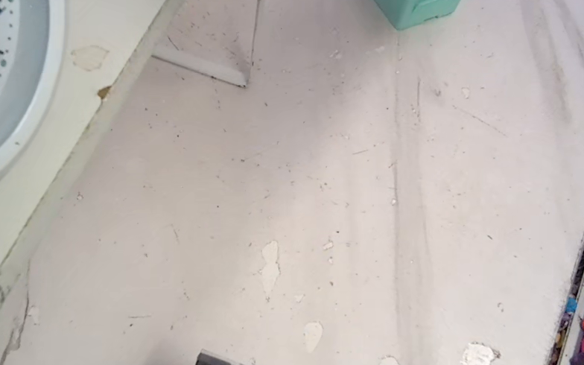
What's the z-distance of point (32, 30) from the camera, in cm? 13.0cm
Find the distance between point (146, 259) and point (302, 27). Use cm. 22.8cm
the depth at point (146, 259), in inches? 11.9in
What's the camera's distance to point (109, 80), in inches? 6.3in
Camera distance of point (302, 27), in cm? 43.0cm
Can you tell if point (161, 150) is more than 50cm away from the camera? No
